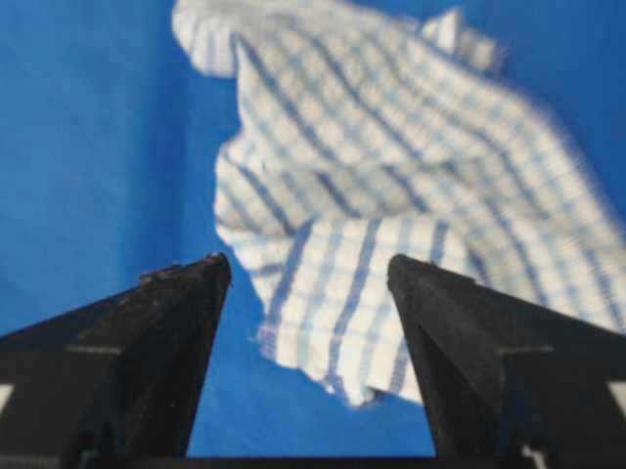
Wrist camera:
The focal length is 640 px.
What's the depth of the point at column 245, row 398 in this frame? Close to 28.4 centimetres.
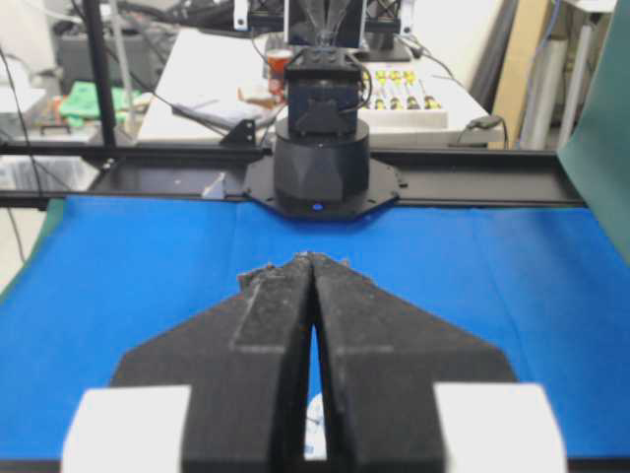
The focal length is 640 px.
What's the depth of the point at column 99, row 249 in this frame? Close to 68.3 centimetres.
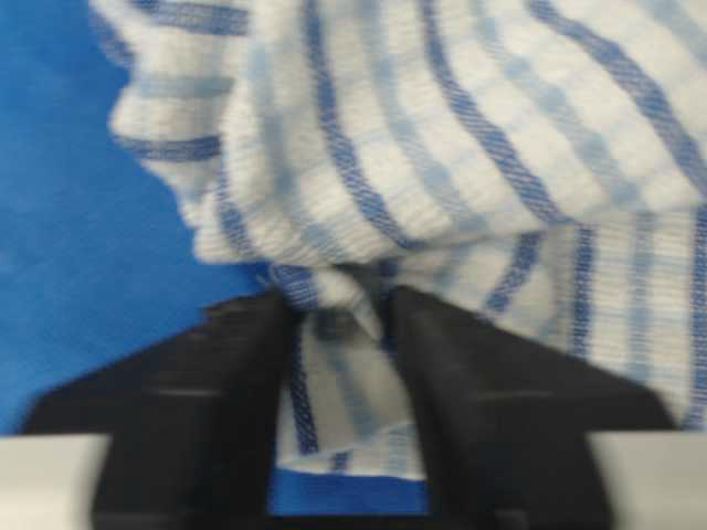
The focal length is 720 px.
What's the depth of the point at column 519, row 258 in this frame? Close to 17.1 centimetres.
